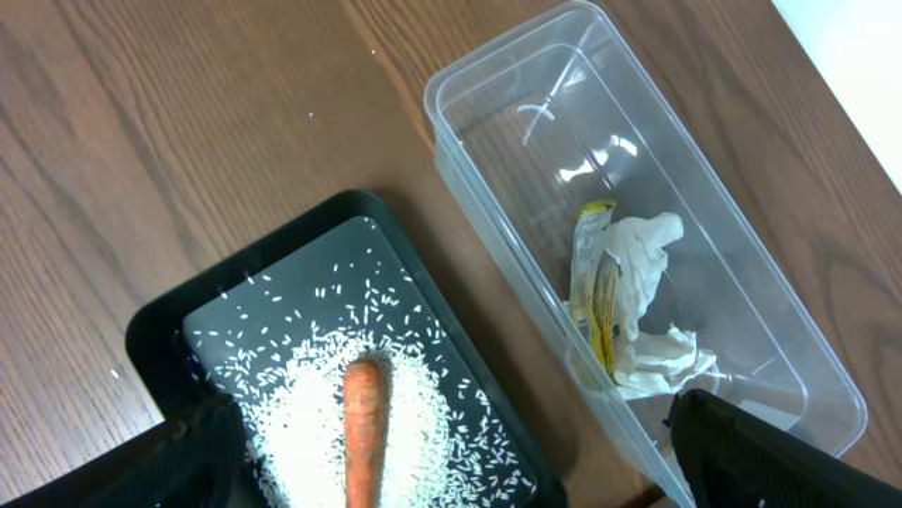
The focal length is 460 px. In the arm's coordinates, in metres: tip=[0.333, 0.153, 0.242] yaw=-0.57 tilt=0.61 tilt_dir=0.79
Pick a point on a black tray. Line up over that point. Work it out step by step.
Black tray: pixel (164, 352)
Spot straight below the gripper: (402, 346)
Error right in the image ≈ -0.165 m
Error up in the image ≈ -0.005 m
Image right, in the arm's axes = (cos(yaw), sin(yaw)) = (cos(-0.57), sin(-0.57)) = (0.842, -0.540)
Image up, in the arm's axes = (-sin(yaw), cos(yaw)) = (0.540, 0.842)
Move = error right * image right + error up * image up = -0.165 * (0.842, -0.540) + (-0.005) * (0.540, 0.842) = (-0.142, 0.085) m
New position = tip + move = (0.333, 0.153) + (-0.142, 0.085) = (0.191, 0.238) m
Length of the move = sqrt((-0.142)^2 + 0.085^2) = 0.165 m
Already lined up (within 0.02 m)? 0.165 >= 0.02, so no
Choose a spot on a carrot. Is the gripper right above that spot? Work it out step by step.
Carrot: pixel (364, 400)
Spot straight below the gripper: (402, 346)
Error right in the image ≈ -0.025 m
Error up in the image ≈ -0.035 m
Image right, in the arm's axes = (cos(yaw), sin(yaw)) = (cos(-0.57), sin(-0.57)) = (0.842, -0.540)
Image up, in the arm's axes = (-sin(yaw), cos(yaw)) = (0.540, 0.842)
Move = error right * image right + error up * image up = -0.025 * (0.842, -0.540) + (-0.035) * (0.540, 0.842) = (-0.040, -0.016) m
New position = tip + move = (0.333, 0.153) + (-0.040, -0.016) = (0.293, 0.137) m
Length of the move = sqrt((-0.040)^2 + (-0.016)^2) = 0.043 m
Lined up (within 0.02 m)? 0.043 >= 0.02, so no
